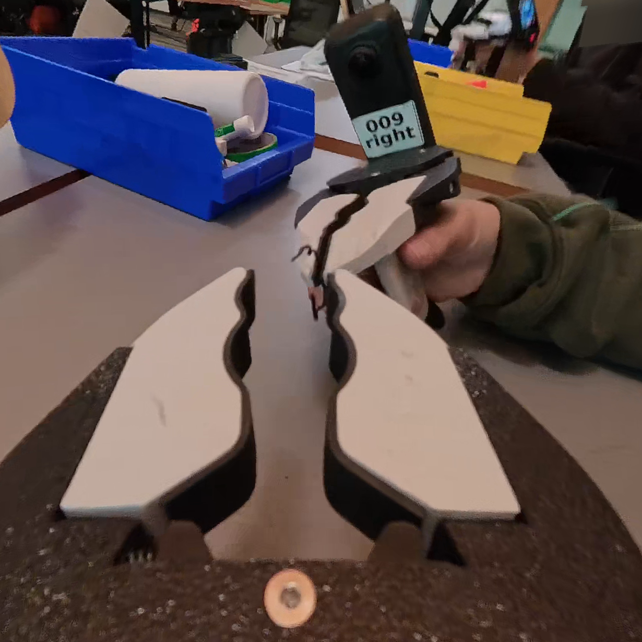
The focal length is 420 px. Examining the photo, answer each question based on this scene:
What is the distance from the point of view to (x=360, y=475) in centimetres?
6.9

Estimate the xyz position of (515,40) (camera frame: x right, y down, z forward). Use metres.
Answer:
(0.428, -0.630, 0.954)

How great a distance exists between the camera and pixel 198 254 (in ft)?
1.164

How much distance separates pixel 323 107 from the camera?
834 mm

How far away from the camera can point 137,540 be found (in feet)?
0.198

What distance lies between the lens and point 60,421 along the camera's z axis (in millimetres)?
73

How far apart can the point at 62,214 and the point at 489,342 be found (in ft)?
1.247

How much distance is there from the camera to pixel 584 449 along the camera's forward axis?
0.904 feet

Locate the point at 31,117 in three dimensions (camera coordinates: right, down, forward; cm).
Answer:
(-30.5, -21.5, 41.3)

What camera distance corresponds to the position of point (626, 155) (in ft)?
2.925

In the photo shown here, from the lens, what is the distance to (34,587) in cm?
5.2

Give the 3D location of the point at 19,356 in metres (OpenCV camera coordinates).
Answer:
(-0.177, 0.020, 0.233)

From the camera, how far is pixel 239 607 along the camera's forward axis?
4.9 cm

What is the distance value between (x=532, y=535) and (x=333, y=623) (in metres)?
0.032
